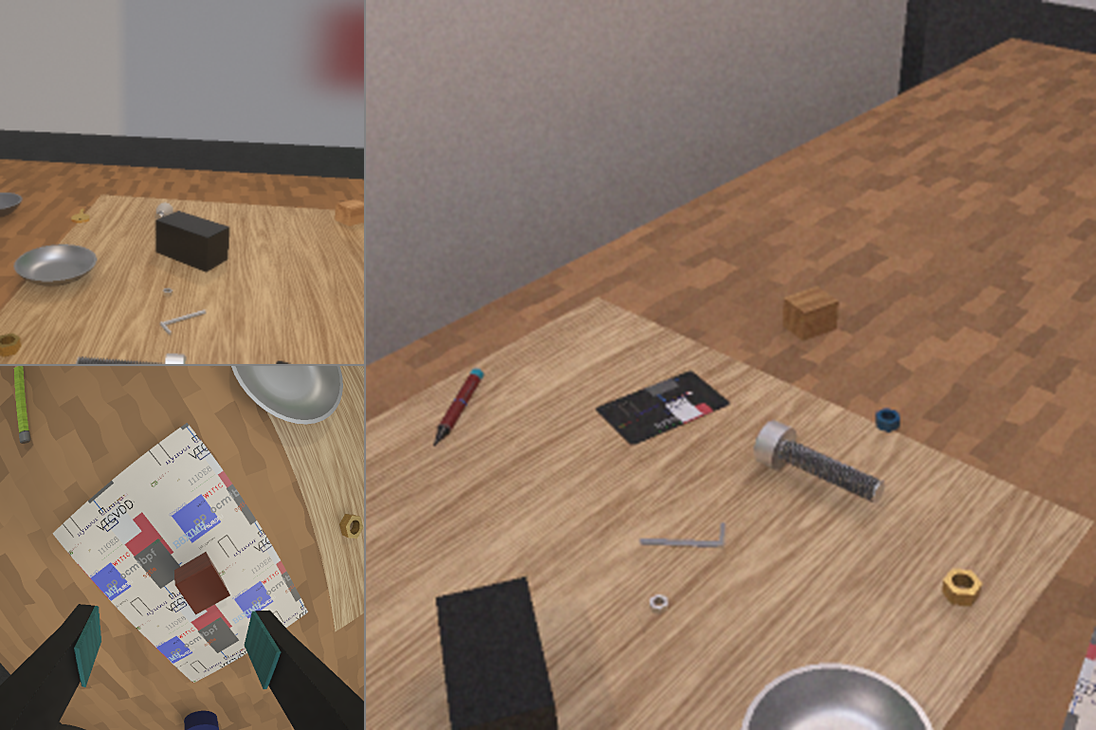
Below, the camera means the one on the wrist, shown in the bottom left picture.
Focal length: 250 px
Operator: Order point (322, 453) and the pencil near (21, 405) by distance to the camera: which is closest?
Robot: The pencil near (21, 405).
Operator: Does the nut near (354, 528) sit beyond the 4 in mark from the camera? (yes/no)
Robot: Yes.
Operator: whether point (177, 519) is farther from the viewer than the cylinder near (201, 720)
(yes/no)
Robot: No.
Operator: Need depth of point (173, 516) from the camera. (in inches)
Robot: 6.8 in.
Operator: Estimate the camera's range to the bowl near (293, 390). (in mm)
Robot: 154 mm.
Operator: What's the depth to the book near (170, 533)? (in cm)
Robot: 17.7 cm.
